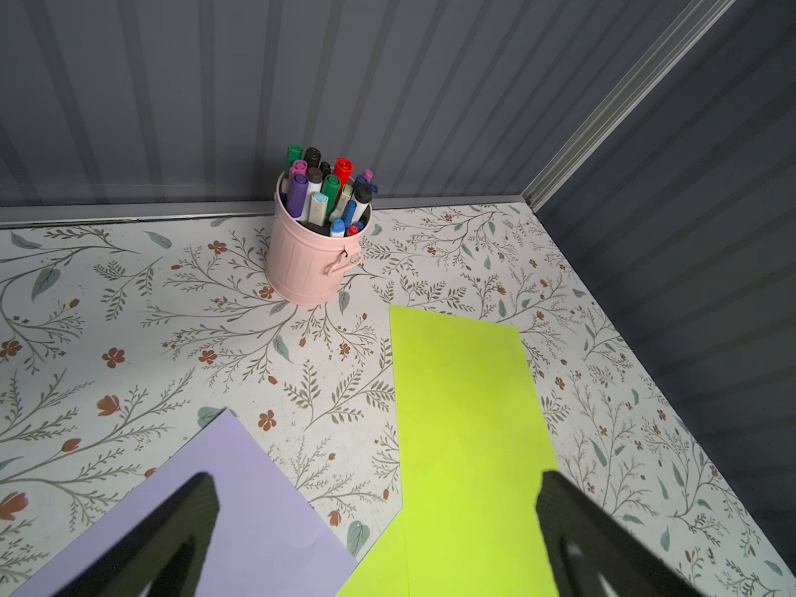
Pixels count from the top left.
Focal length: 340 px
<question>remaining end effector advance to the paper at (476, 452)? A rough figure will do. Write numbers in words.</question>
<answer>Twenty centimetres.</answer>
<question>teleop check: sideways distance from claw to the paper at (476, 452)? A rough figure will do. Write numbers in words.</question>
<answer>Right eleven centimetres.</answer>
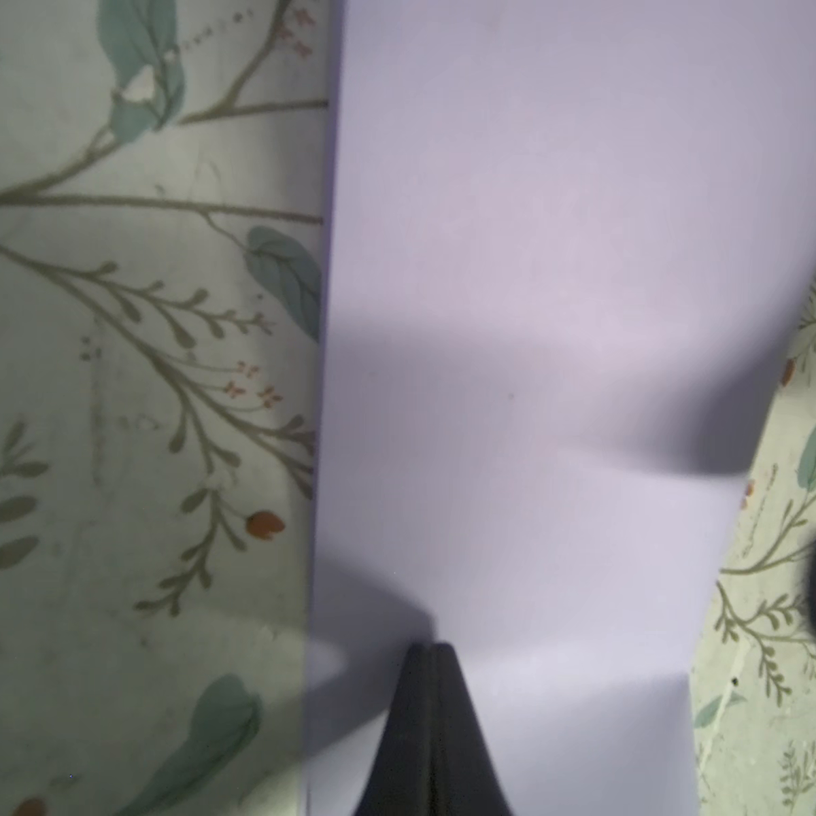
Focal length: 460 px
<question>remaining end effector advance to the paper at (642, 262)? A rough figure will do. Write numbers in words.</question>
<answer>Three centimetres.</answer>
<question>teleop check: sideways distance from claw to the paper at (642, 262)? A rough figure will do. Write numbers in words.</question>
<answer>Right four centimetres.</answer>
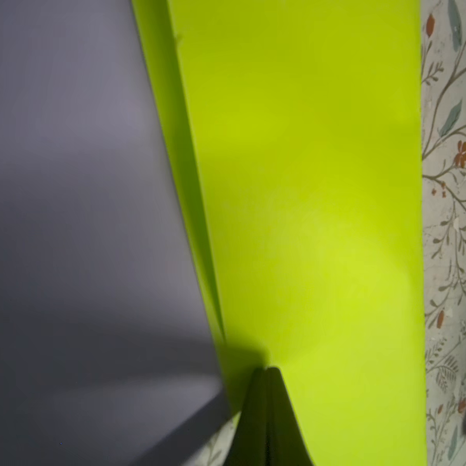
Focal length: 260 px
<question>remaining end effector advance to the green sheet at (286, 84)? A rough figure will do. Write numbers in words.</question>
<answer>Three centimetres.</answer>
